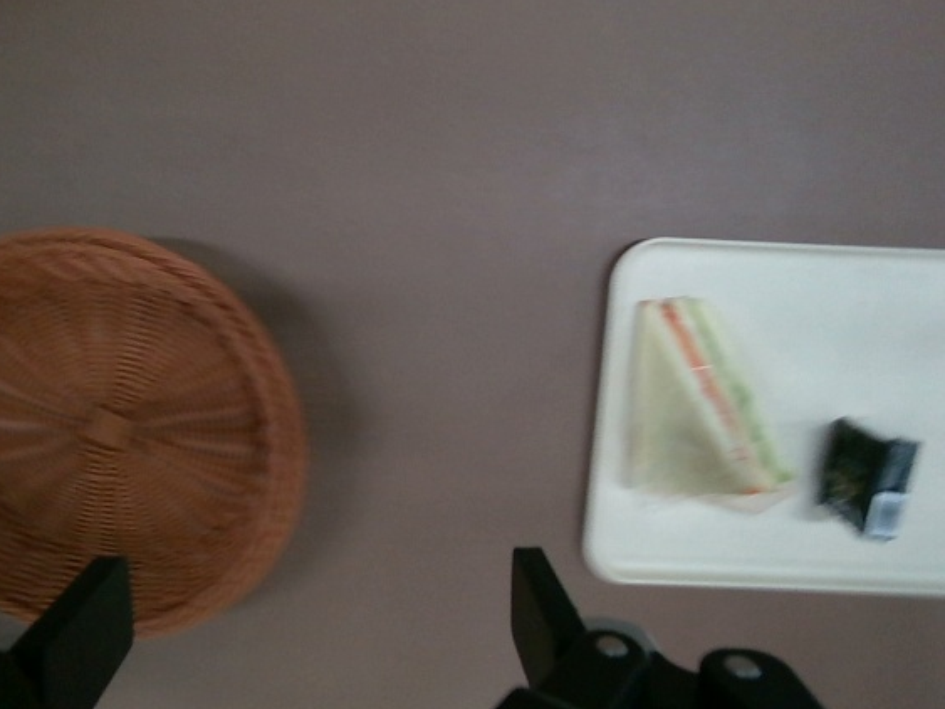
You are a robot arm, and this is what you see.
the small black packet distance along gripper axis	27.6 cm
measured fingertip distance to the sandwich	39.4 cm
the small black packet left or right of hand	right
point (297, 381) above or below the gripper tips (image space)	above
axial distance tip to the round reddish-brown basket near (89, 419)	31.4 cm
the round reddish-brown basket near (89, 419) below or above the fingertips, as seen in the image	above
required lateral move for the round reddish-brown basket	left
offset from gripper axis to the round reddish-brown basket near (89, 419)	left 22.6 cm / down 5.8 cm
